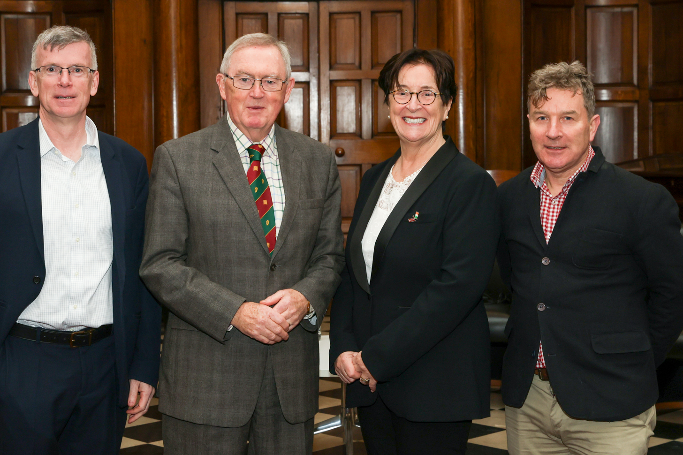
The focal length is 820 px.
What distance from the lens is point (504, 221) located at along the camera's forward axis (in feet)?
7.70

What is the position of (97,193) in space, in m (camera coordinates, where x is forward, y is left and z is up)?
(2.26, 0.68, 0.10)

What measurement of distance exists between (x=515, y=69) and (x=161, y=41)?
3.12 metres

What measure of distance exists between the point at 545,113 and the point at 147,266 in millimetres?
1140

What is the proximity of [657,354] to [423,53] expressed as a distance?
1050mm

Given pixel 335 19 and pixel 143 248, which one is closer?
pixel 143 248

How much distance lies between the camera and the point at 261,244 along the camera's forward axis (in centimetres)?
218

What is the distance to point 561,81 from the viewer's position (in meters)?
2.19

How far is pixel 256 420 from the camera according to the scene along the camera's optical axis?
2.23 meters

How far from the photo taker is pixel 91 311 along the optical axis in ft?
7.29

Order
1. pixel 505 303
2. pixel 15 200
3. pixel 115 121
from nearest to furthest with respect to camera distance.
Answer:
pixel 15 200 < pixel 505 303 < pixel 115 121

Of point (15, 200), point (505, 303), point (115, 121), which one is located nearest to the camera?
point (15, 200)

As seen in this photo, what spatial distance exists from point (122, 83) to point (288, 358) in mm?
5626

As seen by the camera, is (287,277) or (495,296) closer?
(287,277)

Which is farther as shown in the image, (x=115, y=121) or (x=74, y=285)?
(x=115, y=121)

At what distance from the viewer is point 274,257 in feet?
7.20

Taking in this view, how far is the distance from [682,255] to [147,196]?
1.48 meters

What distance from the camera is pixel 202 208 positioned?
7.14 feet

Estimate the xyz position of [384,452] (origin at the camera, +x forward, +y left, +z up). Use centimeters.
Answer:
(226, -12, -62)

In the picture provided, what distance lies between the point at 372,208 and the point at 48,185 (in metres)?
0.90

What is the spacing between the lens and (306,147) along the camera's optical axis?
237 centimetres

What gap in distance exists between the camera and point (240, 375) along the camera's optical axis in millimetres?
2191

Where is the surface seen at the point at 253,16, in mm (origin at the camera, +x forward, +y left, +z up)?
(7559, 820, 1958)
